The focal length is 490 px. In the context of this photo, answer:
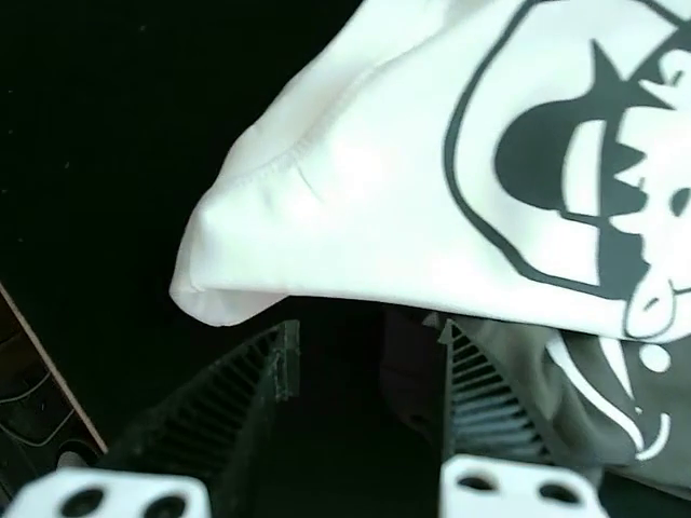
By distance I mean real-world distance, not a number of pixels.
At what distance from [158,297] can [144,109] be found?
3.25 inches

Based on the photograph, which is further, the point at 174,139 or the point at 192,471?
the point at 174,139

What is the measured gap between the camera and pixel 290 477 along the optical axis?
0.209 meters

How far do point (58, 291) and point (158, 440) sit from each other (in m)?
0.168

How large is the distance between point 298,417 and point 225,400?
0.114 meters

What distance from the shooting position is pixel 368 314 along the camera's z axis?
0.196 metres

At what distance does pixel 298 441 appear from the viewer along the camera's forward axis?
207 millimetres

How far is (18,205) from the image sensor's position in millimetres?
226

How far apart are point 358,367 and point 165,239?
0.332 ft

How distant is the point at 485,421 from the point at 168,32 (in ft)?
0.654

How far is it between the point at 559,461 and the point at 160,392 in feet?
0.615

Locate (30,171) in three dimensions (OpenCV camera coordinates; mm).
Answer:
(-138, -37, 225)

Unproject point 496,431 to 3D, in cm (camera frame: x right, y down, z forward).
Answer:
(2.8, 3.1, 8.6)

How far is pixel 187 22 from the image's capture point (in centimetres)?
20.9

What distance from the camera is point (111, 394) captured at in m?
0.227

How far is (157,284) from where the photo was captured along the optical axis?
0.219m

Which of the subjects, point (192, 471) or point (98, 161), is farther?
point (98, 161)

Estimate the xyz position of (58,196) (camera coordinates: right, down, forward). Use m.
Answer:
(-0.124, -0.025, 0.223)

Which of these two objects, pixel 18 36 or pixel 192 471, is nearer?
pixel 192 471

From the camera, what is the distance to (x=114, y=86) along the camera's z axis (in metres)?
0.216

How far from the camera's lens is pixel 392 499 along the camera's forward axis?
20.3 cm
